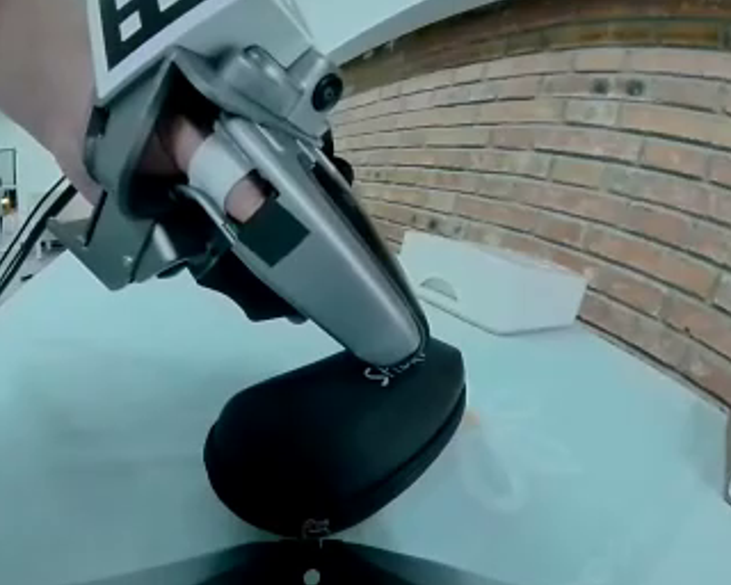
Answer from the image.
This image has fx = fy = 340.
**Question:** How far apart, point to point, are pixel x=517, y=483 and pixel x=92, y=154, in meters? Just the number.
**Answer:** 0.25

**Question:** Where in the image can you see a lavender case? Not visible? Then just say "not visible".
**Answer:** not visible

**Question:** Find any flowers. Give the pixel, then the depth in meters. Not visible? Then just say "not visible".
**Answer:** not visible

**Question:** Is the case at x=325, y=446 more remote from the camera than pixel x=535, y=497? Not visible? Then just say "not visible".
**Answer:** no

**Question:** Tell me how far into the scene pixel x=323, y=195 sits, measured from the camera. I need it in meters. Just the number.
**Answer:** 0.13

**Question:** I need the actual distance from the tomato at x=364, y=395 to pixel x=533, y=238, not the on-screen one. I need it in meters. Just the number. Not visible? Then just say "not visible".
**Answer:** not visible

